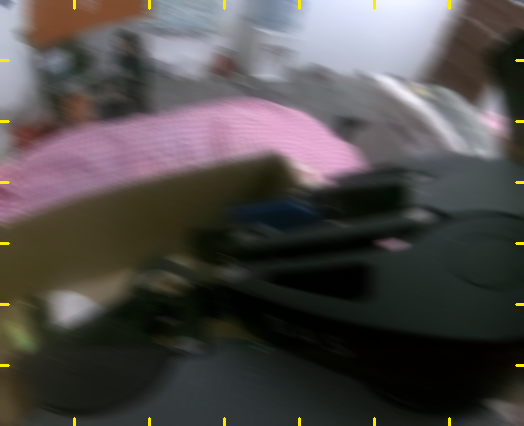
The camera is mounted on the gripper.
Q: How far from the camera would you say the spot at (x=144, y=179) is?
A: 5.2in.
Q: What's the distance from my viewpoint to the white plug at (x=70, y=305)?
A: 5.0in.
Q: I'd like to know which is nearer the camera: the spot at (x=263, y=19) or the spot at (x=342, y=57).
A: The spot at (x=263, y=19).
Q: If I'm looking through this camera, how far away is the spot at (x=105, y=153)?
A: 9.8in.
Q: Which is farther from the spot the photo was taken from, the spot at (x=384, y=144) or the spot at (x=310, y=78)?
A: The spot at (x=310, y=78).
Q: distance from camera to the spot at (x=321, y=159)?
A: 12.7in.
